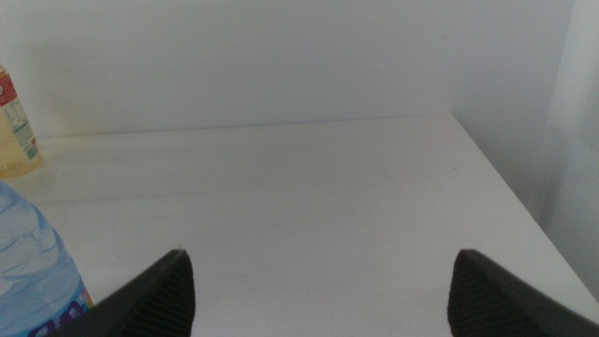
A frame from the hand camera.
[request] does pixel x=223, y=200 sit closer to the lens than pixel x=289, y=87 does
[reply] yep
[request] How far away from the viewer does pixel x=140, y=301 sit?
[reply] about 88 millimetres
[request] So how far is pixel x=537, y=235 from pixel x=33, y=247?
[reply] about 387 millimetres
